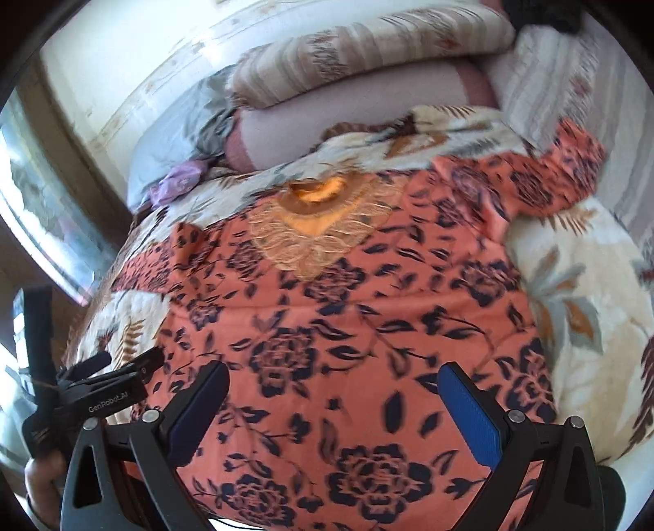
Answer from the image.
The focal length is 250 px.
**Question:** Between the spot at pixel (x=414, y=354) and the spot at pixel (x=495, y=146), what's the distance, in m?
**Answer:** 0.426m

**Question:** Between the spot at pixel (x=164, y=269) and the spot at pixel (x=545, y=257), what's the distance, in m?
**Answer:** 0.593m

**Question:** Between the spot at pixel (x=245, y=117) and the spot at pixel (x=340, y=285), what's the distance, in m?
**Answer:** 0.616m

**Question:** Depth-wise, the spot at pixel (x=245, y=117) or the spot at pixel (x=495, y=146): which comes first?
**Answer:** the spot at pixel (x=495, y=146)

